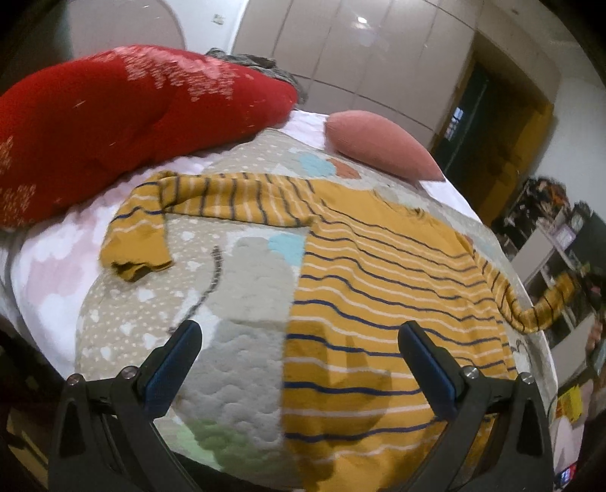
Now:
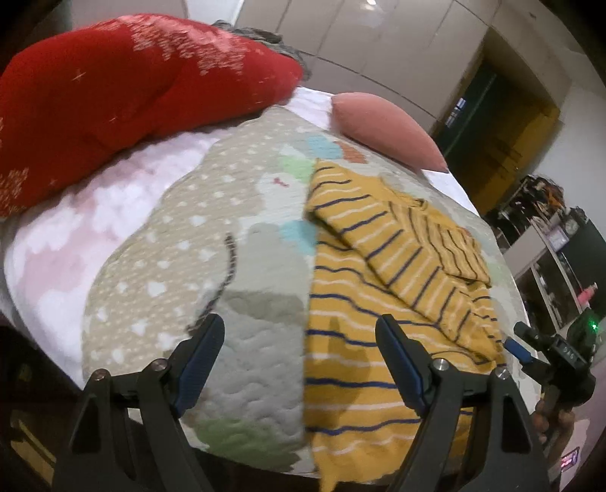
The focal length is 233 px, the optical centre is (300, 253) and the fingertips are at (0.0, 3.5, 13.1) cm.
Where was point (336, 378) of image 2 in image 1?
[315, 383]
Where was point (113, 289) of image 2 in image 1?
[106, 294]
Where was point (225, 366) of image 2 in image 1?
[203, 366]
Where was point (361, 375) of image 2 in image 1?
[342, 381]
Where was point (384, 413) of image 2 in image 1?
[370, 421]
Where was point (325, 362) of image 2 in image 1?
[303, 366]
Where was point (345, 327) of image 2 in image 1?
[327, 332]
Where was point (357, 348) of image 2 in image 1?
[339, 353]
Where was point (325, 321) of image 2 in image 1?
[305, 325]
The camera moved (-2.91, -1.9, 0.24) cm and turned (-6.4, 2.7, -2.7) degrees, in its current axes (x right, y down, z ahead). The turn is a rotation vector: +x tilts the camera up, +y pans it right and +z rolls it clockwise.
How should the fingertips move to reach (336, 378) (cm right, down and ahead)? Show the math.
In image 1: (315, 383)
Lens distortion: too large to triangulate
Depth by eye ≈ 16.6 cm
Right of the camera ≈ 2.9 cm
Down from the camera ≈ 10.0 cm
Offset = (right, down, depth) − fingertips = (2.9, 10.0, 16.6) − (0.0, 3.5, 13.1) = (2.9, 6.5, 3.5) cm
Between the fingers? no
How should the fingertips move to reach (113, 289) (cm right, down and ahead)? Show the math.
In image 1: (106, 294)
Lens distortion: large, but it mostly cancels out here
Corrected for the turn = (106, 294) rotated by (6.4, -2.7, 2.7) degrees = (88, 259)
Disparity in y = 259 − 289 = -30 px
Pixels from centre = 259 − 253 = 6 px
Depth = (focal length × move down − pixels from centre × move ahead) / disparity = (233 × (-1.9) − 6 × 0.24) / (-30) = (-442.7 − 1.44) / (-30) = -444.14 / (-30) = 14.8 cm
Right of the camera ≈ -15.7 cm
Down from the camera ≈ 3.0 cm
Offset = (right, down, depth) − fingertips = (-15.7, 3.0, 14.8) − (0.0, 3.5, 13.1) = (-15.7, -0.5, 1.7) cm
Between the fingers? no
